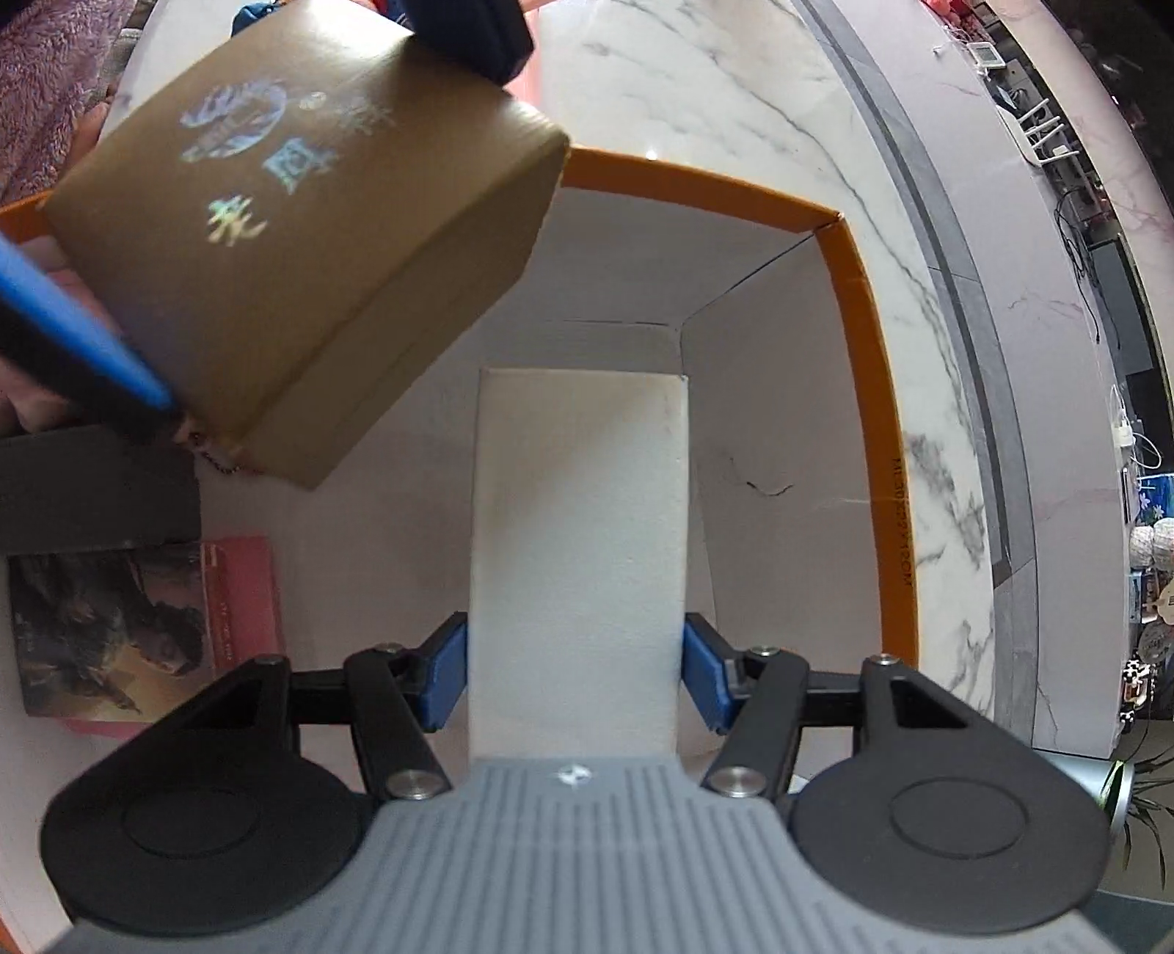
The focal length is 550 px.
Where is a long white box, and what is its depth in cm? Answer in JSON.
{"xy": [580, 558], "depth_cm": 11.3}
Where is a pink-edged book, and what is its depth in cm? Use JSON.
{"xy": [147, 624], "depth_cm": 12.6}
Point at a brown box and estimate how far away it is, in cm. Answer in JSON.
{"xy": [294, 243], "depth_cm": 5.1}
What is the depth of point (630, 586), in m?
0.11
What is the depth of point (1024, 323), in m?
1.06
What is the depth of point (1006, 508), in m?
1.09
